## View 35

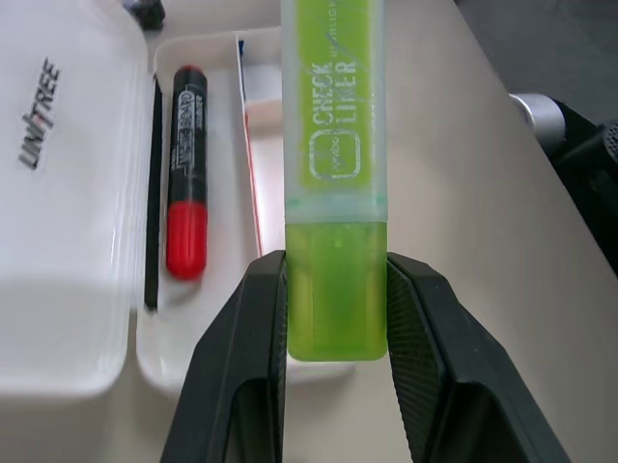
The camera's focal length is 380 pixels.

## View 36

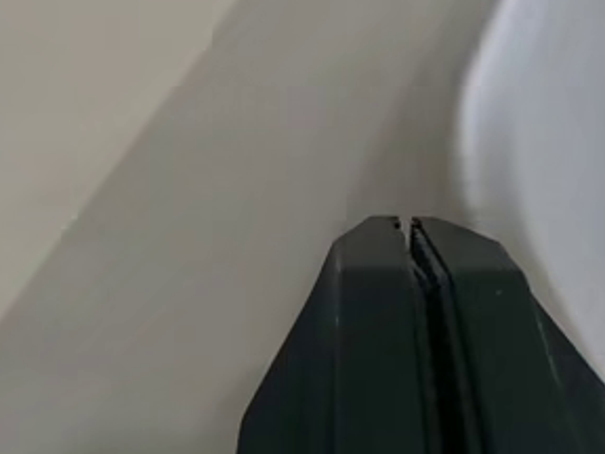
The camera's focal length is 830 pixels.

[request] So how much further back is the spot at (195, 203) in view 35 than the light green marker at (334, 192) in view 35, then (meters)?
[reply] 0.073 m.
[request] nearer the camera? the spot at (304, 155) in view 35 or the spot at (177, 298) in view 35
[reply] The spot at (304, 155) in view 35.
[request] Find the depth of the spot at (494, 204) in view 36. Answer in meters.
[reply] 0.104 m.
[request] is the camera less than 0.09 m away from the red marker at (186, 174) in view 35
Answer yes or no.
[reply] No.
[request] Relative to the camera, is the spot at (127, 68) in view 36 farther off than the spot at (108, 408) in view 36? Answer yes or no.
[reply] Yes.
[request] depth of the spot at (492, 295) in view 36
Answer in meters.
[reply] 0.072 m.
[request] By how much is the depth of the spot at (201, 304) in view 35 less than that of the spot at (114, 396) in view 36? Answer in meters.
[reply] 0.055 m.
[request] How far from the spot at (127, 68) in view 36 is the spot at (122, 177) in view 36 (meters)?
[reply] 0.062 m.
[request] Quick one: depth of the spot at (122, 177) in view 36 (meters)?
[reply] 0.271 m.
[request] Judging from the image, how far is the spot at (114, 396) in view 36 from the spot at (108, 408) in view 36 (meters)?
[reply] 0.004 m.
